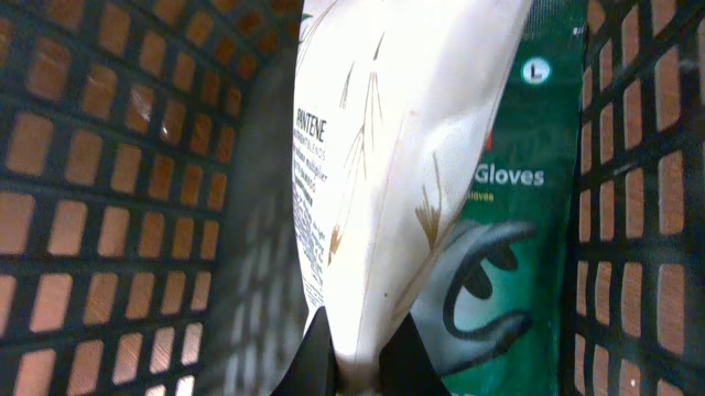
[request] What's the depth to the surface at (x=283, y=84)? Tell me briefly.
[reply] 10.9 in, roughly.
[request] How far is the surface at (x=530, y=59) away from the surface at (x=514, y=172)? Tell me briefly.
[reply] 2.6 in
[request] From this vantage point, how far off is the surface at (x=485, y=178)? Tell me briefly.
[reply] 8.3 in, roughly.
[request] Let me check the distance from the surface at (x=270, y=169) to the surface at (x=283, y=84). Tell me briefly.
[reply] About 2.7 in, straight-line.
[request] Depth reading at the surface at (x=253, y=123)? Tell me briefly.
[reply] Close to 10.9 in.
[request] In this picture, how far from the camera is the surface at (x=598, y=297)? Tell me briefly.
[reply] Estimated at 6.1 in.
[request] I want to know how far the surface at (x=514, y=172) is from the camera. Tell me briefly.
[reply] The depth is 8.1 in.
